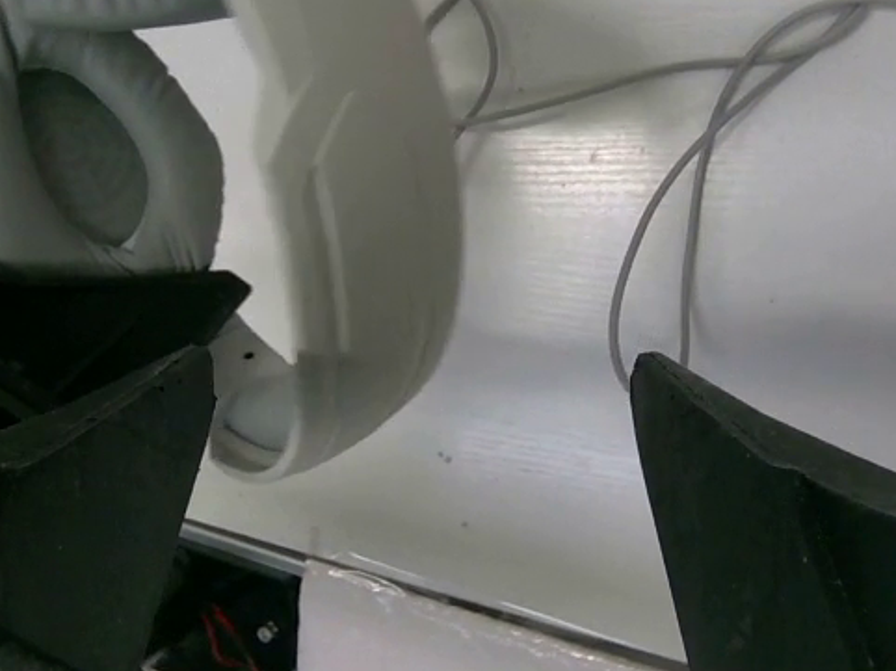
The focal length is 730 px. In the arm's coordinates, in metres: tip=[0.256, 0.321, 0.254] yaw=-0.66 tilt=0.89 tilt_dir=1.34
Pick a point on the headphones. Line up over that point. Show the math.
Headphones: pixel (69, 158)
Going straight down, the gripper lands at: (659, 278)
Error right in the image ≈ -0.152 m
Error up in the image ≈ 0.051 m
Image right, in the arm's axes = (cos(yaw), sin(yaw)) = (cos(-0.66), sin(-0.66)) = (0.790, -0.613)
Image up, in the arm's axes = (-sin(yaw), cos(yaw)) = (0.613, 0.790)
Move = error right × image right + error up × image up = -0.152 × (0.790, -0.613) + 0.051 × (0.613, 0.790) = (-0.089, 0.133) m
Goal = tip + move = (0.256, 0.321) + (-0.089, 0.133) = (0.167, 0.454) m
Distance to move = √((-0.089)² + 0.133²) = 0.160 m
Lined up already (within 0.02 m)? 0.160 ≥ 0.02, so no
